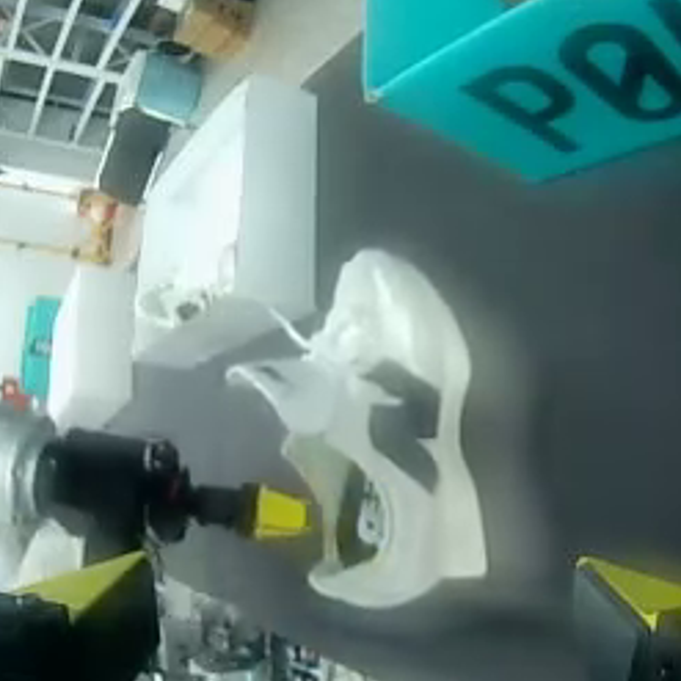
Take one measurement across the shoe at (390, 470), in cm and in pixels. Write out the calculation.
Physical size ≈ 22.1 cm
Endpoints: (328, 316), (436, 582)
Size in the image = √((436 - 328)² + (582 - 316)²) = 287 px
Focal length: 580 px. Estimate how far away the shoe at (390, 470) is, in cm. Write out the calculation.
Distance = focal length × physical size / size in the image = 580 × 22.1 / 287 = 44.7 cm
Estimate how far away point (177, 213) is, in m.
0.86
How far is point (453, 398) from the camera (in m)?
0.43
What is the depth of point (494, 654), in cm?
38.8
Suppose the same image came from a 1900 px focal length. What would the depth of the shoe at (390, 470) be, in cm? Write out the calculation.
Distance = focal length × physical size / size in the image = 1900 × 22.1 / 287 = 146.3 cm
